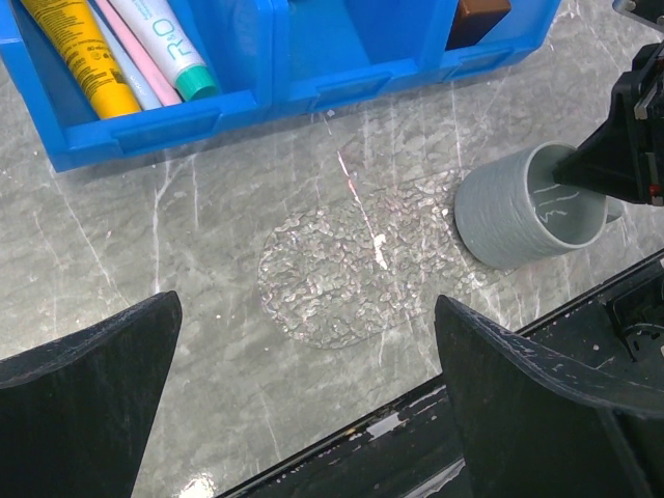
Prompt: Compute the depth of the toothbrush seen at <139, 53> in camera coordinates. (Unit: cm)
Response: It's roughly 34.3 cm from the lens.

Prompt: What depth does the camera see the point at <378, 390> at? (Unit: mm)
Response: Somewhere near 372 mm.

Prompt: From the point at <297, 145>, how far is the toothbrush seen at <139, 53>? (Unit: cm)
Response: That's roughly 14.2 cm.

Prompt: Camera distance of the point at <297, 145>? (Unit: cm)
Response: Roughly 39.2 cm.

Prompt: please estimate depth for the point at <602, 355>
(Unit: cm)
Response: Somewhere near 47.0 cm.

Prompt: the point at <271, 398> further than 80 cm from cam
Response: no

